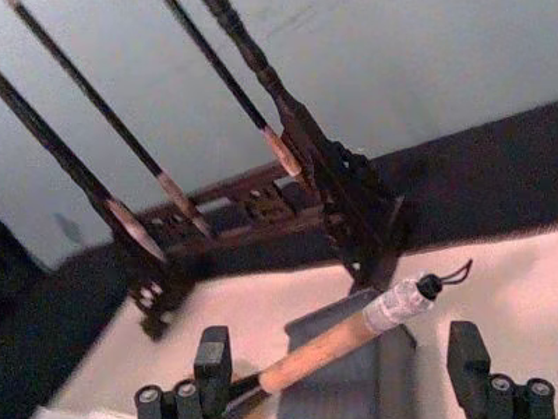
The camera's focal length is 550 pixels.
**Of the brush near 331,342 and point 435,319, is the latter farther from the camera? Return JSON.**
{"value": true}

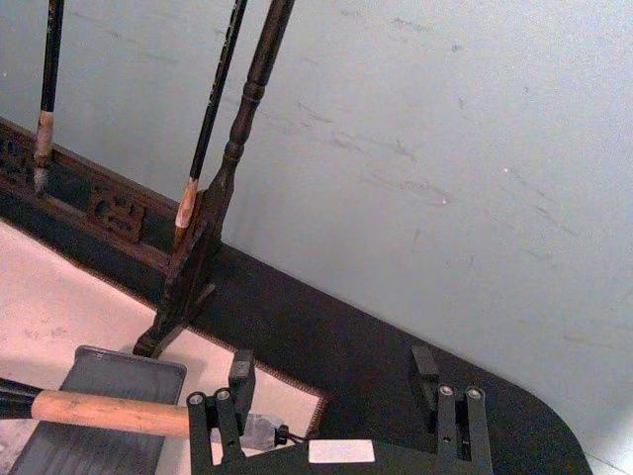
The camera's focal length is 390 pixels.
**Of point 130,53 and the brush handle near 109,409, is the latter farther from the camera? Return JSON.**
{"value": false}

